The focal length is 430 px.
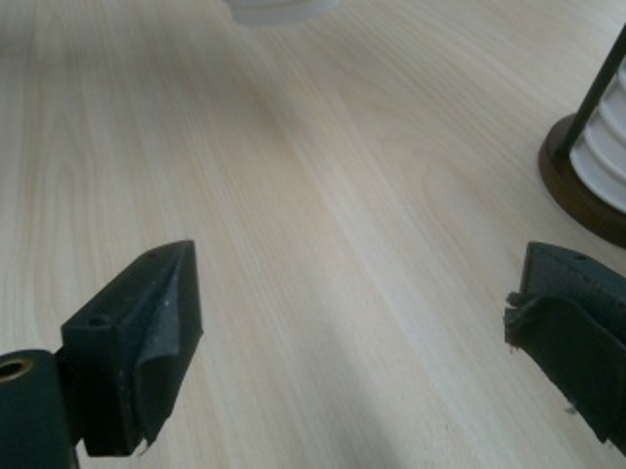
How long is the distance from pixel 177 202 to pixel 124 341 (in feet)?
0.543

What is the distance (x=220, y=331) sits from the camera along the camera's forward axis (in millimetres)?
178

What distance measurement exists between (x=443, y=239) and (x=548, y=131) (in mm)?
116

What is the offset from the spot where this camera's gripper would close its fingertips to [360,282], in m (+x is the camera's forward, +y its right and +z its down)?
(0.081, 0.012, 0.015)

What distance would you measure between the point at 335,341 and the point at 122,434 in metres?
0.117

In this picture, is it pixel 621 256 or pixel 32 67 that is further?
pixel 32 67

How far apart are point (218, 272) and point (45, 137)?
0.148 m

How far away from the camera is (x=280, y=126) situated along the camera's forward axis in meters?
0.260

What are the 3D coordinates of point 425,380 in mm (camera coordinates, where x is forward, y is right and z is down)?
(166, 44, 57)

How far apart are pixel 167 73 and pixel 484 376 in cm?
26.9

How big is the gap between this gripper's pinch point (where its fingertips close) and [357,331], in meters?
0.075

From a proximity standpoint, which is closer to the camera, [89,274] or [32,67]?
[89,274]

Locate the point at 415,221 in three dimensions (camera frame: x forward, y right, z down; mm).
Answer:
(215, 52, -6)

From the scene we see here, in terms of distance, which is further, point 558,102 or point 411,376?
point 558,102

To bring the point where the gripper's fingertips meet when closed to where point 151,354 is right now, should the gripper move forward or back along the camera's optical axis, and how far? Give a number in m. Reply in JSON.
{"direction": "back", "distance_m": 0.042}

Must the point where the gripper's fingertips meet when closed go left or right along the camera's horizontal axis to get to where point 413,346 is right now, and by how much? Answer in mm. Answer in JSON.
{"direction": "right", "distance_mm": 31}

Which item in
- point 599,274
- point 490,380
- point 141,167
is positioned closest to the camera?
point 599,274

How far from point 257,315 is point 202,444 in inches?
2.10

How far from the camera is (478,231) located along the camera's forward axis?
0.211m

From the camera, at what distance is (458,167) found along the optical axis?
0.240m

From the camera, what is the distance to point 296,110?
270 millimetres

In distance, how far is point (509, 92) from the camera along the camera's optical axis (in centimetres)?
28.3

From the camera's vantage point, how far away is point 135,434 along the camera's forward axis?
0.224 feet

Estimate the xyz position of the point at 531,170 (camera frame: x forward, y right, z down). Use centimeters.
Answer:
(23.8, 12.3, -3.6)

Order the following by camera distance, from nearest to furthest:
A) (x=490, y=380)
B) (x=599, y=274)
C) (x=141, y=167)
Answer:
(x=599, y=274), (x=490, y=380), (x=141, y=167)

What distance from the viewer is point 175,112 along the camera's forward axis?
268 millimetres

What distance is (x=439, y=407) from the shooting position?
160 millimetres
